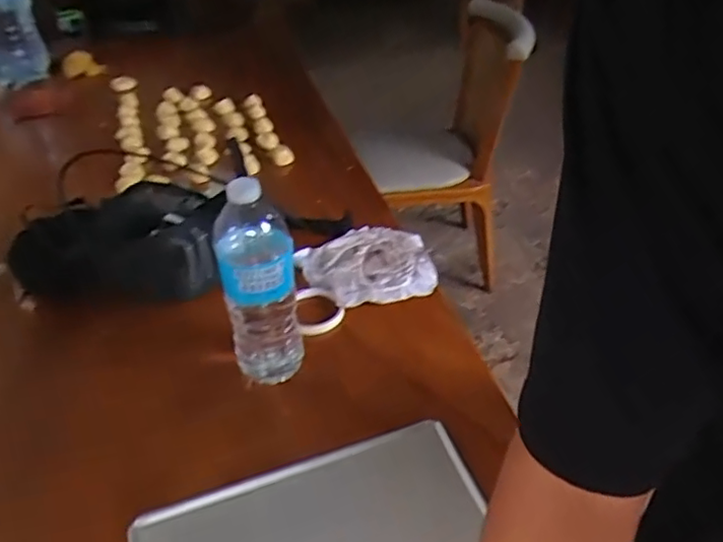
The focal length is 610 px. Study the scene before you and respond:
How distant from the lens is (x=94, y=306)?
85.5 cm

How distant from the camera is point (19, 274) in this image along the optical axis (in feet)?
2.76

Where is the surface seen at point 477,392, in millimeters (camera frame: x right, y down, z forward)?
(137, 143, 714)

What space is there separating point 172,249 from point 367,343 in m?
0.29

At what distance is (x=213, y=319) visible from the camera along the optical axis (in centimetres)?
85.4

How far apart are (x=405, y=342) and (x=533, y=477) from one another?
1.578 feet

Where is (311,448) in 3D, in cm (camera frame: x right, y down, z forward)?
(-5.4, 19.1, 66.5)

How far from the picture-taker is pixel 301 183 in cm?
147.0

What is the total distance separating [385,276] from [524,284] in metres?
1.40

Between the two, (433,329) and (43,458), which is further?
(433,329)

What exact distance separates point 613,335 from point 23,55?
1.72m

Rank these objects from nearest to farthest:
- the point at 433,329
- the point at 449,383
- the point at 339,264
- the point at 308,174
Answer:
1. the point at 449,383
2. the point at 433,329
3. the point at 339,264
4. the point at 308,174

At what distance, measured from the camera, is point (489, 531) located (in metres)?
0.35

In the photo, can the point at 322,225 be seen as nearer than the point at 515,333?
Yes

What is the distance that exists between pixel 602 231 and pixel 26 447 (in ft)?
1.94

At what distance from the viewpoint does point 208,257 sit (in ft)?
2.93

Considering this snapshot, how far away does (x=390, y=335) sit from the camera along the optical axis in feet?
2.68

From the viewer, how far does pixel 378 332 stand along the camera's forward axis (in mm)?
823

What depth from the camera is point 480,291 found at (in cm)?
211.0

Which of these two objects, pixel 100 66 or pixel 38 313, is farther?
pixel 100 66

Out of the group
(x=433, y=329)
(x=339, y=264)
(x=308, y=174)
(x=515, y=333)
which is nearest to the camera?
(x=433, y=329)

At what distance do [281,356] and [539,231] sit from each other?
6.113 ft

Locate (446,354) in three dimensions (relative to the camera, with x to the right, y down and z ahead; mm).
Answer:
(108, 106, 770)
